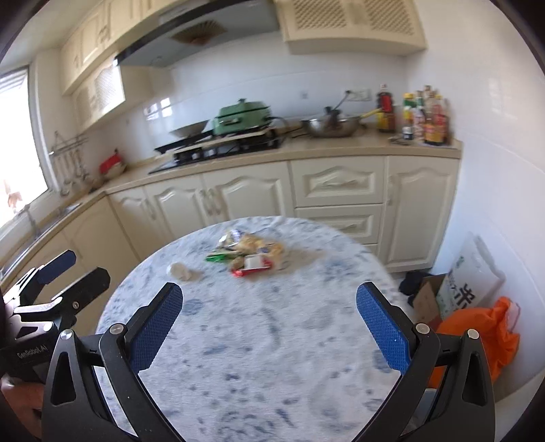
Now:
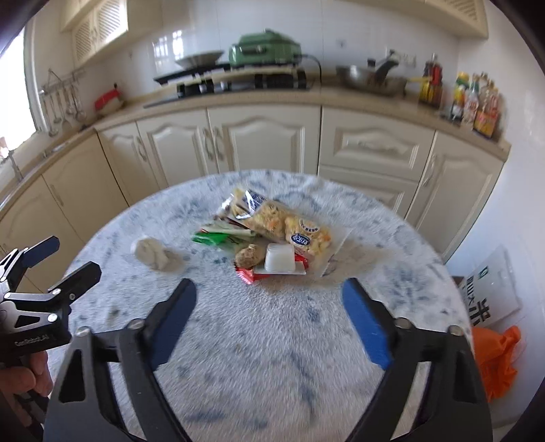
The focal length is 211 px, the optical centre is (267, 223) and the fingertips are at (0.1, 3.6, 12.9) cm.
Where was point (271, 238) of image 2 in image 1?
[248, 252]
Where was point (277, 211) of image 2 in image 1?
[251, 238]
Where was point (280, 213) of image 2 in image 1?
[253, 239]
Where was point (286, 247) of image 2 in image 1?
[256, 255]
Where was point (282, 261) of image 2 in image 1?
[254, 262]
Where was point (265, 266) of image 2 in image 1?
[245, 266]
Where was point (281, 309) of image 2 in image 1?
[257, 288]
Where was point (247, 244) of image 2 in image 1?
[236, 257]
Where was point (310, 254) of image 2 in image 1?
[270, 257]
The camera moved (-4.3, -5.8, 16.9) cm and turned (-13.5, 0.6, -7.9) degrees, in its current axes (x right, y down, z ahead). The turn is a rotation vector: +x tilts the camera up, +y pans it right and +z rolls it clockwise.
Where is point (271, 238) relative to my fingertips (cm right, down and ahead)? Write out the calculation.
Match in image 1: (248, 252)
Lens distortion: small
With the camera's turn undone = (248, 252) rotated by (13.5, -0.6, 7.9) degrees = (245, 199)
Disparity in y = 199 − 238 = -39 px
Pixels from centre = 199 − 223 = -24 px
Depth = (focal length × move down − pixels from centre × move ahead) ÷ disparity = (211 × (-5.8) − (-24) × 16.9) ÷ (-39) = (-1223.8 − (-405.6)) ÷ (-39) = -818.2 ÷ (-39) = 21.0 cm
Right of the camera = (x − centre x) × depth ÷ focal length = (271 − 267) × 21.0 ÷ 211 = 0.4 cm
Down from the camera = (y − centre y) × depth ÷ focal length = (238 − 223) × 21.0 ÷ 211 = 1.5 cm
From the fingertips = (right, down, depth) − fingertips = (0.4, 1.5, 21.0) − (0.1, 3.6, 12.9) = (0.3, -2.1, 8.1) cm
Would the fingertips close on that exact spot? no
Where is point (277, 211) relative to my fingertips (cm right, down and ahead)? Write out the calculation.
Match in image 1: (251, 238)
Lens distortion: small
With the camera's turn undone = (251, 238) rotated by (13.5, -0.6, 7.9) degrees = (250, 186)
Disparity in x = 250 − 277 = -27 px
Pixels from centre = 250 − 267 = -17 px
Depth = (focal length × move right − pixels from centre × move ahead) ÷ disparity = (211 × (-4.3) − (-17) × 16.9) ÷ (-27) = (-907.3 − (-287.3)) ÷ (-27) = -620 ÷ (-27) = 23.0 cm
Right of the camera = (x − centre x) × depth ÷ focal length = (277 − 267) × 23.0 ÷ 211 = 1.1 cm
Down from the camera = (y − centre y) × depth ÷ focal length = (211 − 223) × 23.0 ÷ 211 = -1.3 cm
From the fingertips = (right, down, depth) − fingertips = (1.1, -1.3, 23.0) − (0.1, 3.6, 12.9) = (1.0, -4.9, 10.1) cm
Would the fingertips close on that exact spot? no
